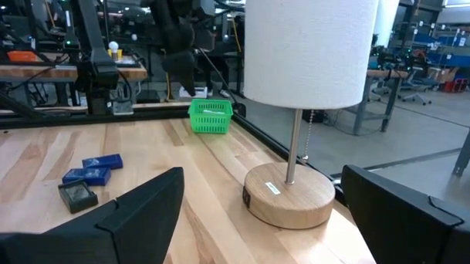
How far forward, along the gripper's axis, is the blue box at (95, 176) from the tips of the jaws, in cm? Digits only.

25.7

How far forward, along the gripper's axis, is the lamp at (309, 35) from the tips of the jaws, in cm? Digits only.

17.5

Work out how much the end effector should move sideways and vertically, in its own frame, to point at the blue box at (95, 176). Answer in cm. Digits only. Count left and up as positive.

+25.0, -14.1

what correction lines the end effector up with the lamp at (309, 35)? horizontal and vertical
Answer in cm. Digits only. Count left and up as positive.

-5.5, +6.4

